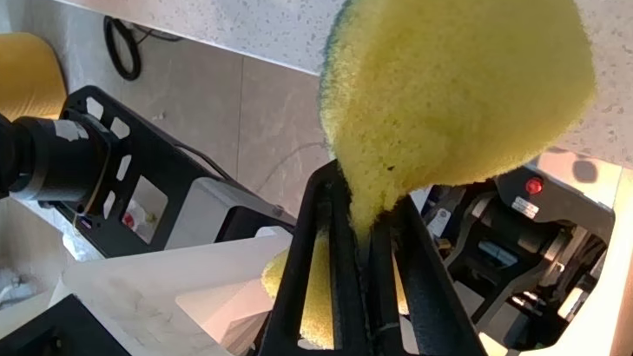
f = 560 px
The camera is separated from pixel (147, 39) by 1.89m.
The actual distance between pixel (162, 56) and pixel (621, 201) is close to 1.47m.
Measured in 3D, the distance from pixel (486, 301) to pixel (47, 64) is 1.97m.
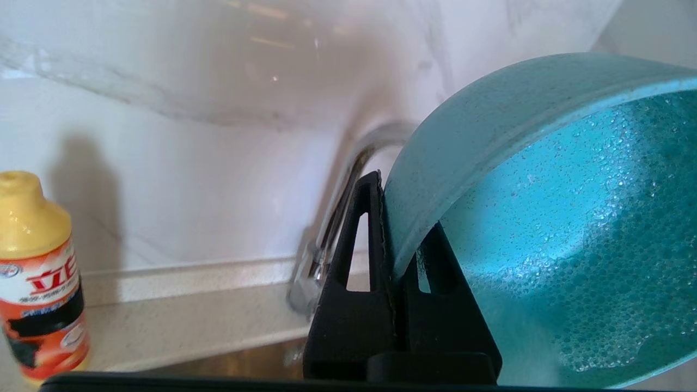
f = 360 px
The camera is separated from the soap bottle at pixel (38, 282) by 0.27m.
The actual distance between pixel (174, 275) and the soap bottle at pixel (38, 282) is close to 0.19m.
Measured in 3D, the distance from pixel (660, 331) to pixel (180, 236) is 0.45m.
